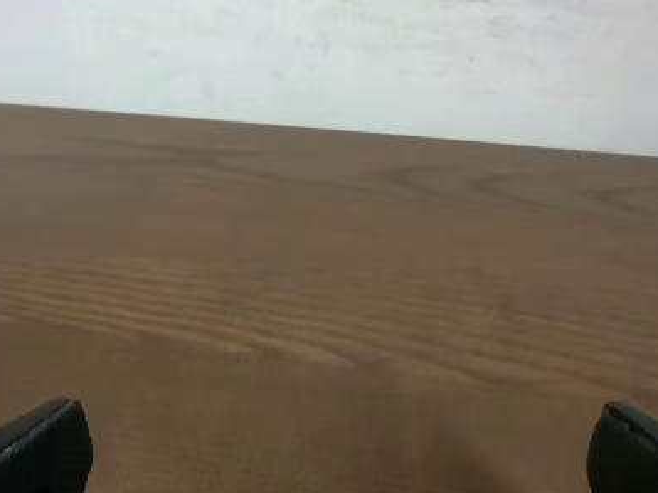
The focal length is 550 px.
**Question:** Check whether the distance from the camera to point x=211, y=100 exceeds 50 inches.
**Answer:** no

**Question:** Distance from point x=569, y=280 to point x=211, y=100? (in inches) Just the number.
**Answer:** 17.9

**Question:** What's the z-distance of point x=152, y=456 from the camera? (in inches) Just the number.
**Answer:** 10.9

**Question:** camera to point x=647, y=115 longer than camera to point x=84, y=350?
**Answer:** yes

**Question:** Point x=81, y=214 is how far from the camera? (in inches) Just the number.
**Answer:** 18.4

